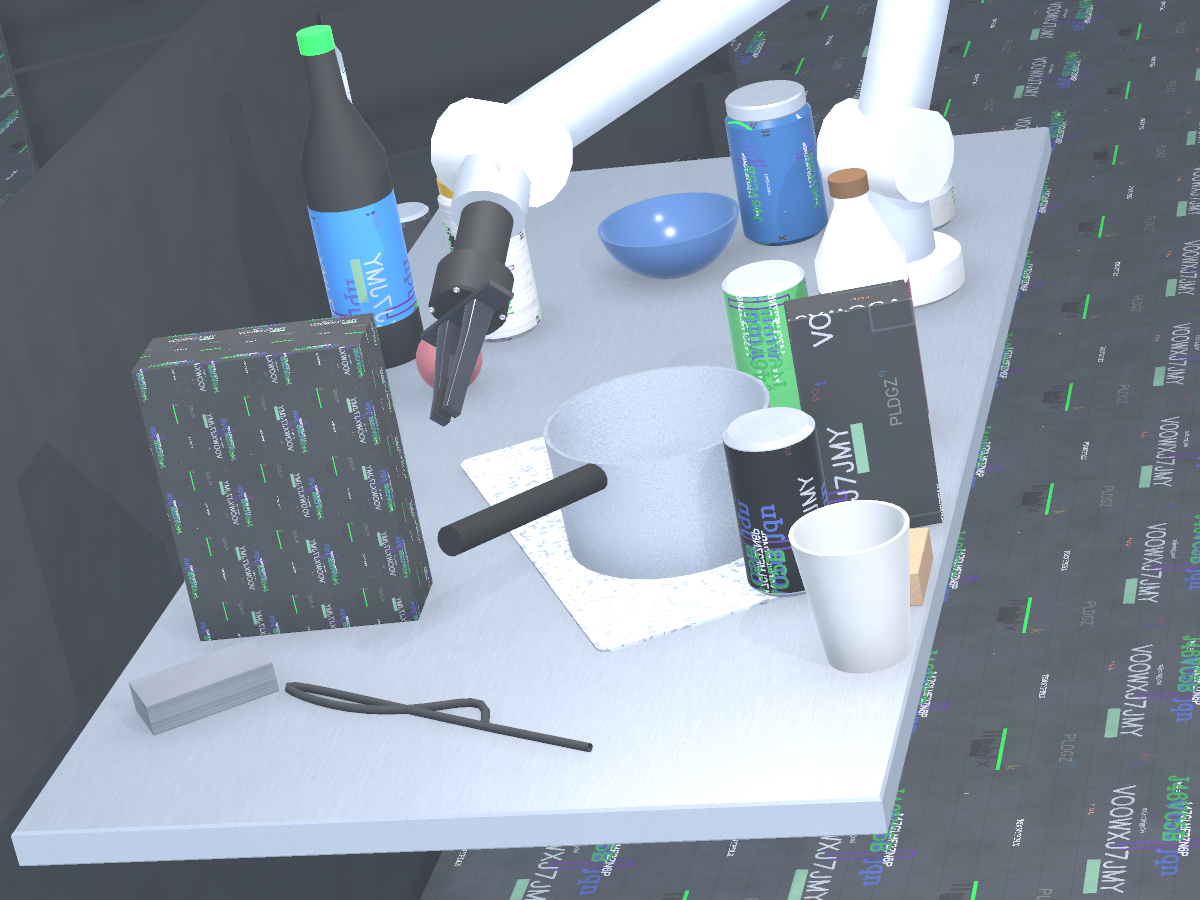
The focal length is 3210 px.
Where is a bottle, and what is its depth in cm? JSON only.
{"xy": [354, 207], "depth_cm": 275.5}
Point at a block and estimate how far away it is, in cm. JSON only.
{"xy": [203, 686], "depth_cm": 227.1}
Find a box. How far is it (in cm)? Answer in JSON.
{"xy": [867, 396], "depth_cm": 230.3}
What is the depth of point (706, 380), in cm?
244.7
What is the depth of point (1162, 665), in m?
3.49
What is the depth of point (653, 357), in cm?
273.3
